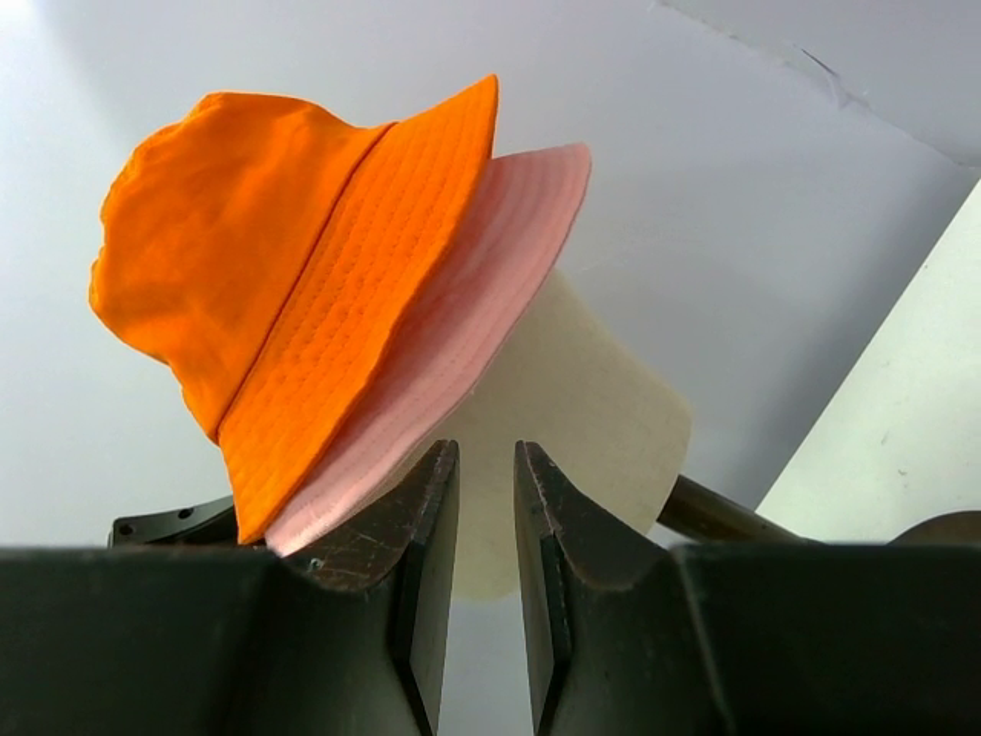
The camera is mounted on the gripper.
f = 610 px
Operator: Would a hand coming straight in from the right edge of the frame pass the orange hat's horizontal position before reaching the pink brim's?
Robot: no
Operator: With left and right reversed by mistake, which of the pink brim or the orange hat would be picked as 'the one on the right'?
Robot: the orange hat
